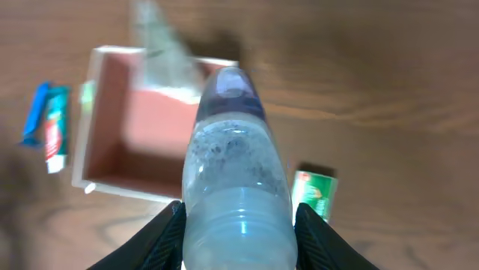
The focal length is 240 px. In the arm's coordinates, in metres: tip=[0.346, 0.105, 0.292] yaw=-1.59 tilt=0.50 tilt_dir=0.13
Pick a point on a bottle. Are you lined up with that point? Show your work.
Bottle: at (240, 237)
Going straight down, the gripper lands at: (236, 223)
Error right in the picture ≈ 0.003 m
Error up in the picture ≈ 0.003 m
Picture right, in the arm's axes = (cos(yaw), sin(yaw)) = (cos(-1.59), sin(-1.59)) = (-0.019, -1.000)
Picture up, in the arm's axes = (-sin(yaw), cos(yaw)) = (1.000, -0.019)
Move = error right * picture right + error up * picture up = 0.003 * (-0.019, -1.000) + 0.003 * (1.000, -0.019) = (0.003, -0.003) m
New position = tip + move = (0.346, 0.105) + (0.003, -0.003) = (0.349, 0.102) m
Distance to move = sqrt(0.003^2 + (-0.003)^2) = 0.004 m
Lined up (within 0.02 m)? 0.004 < 0.02, so yes
